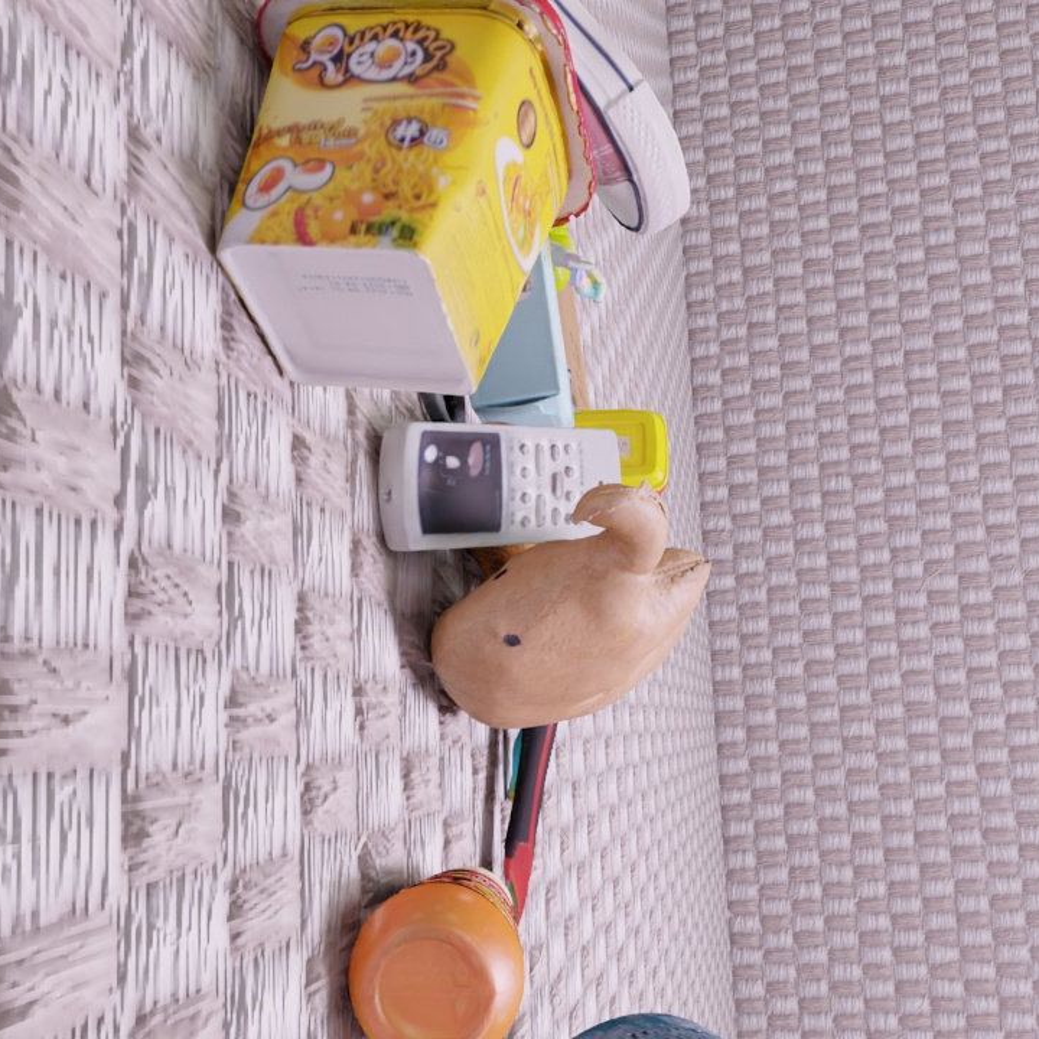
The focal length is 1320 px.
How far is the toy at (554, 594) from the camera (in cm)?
63.0
